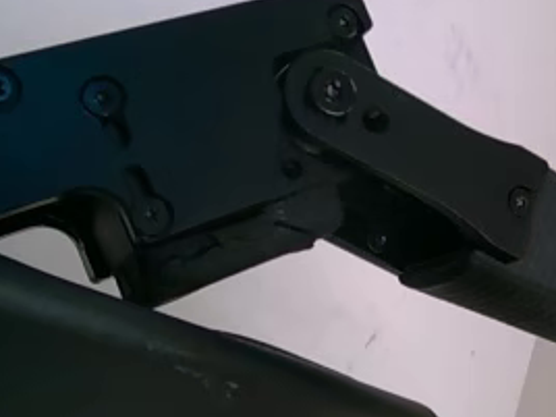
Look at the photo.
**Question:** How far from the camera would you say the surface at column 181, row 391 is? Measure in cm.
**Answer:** About 6.8cm

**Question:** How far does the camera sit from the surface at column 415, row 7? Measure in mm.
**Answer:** About 365mm

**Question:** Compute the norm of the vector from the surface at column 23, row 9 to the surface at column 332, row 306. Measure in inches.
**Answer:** About 6.7in

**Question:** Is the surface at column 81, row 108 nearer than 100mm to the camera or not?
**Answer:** Yes

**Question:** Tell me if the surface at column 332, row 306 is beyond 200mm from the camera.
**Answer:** Yes

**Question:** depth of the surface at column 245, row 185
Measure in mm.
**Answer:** About 83mm

